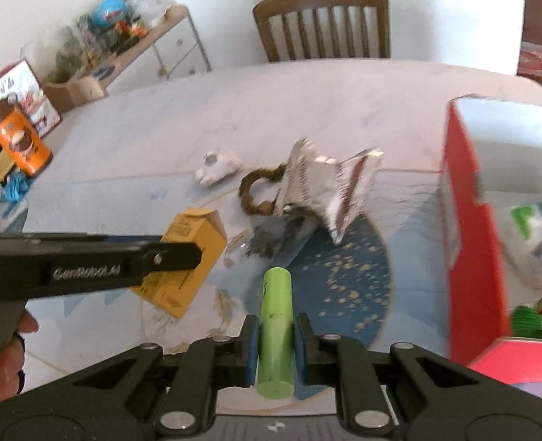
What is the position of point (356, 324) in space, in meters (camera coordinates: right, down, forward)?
(0.070, 0.084, 0.256)

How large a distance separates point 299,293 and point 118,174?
0.36 meters

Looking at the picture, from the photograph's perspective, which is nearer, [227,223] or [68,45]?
[227,223]

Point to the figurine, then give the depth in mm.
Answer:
(216, 165), 392 mm

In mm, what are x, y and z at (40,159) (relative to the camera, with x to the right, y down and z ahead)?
(-501, -141, 588)

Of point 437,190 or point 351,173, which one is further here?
point 437,190

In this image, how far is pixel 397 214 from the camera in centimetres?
31.5

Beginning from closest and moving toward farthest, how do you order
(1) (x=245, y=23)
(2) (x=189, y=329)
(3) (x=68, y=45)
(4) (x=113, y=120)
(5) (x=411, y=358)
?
(5) (x=411, y=358)
(2) (x=189, y=329)
(4) (x=113, y=120)
(3) (x=68, y=45)
(1) (x=245, y=23)

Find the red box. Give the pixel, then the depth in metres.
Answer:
[474, 258], 0.189 metres

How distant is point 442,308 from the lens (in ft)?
0.80

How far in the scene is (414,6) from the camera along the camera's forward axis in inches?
36.50

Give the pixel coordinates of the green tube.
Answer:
[274,333]

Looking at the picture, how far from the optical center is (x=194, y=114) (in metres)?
0.54

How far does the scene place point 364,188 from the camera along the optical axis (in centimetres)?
29.3

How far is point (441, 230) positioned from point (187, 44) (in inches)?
47.07

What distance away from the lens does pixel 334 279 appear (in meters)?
0.29

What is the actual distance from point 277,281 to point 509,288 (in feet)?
0.73

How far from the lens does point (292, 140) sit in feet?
1.39

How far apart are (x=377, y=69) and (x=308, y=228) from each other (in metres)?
0.35

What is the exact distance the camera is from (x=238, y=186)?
0.39 m

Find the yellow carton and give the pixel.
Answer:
(182, 289)
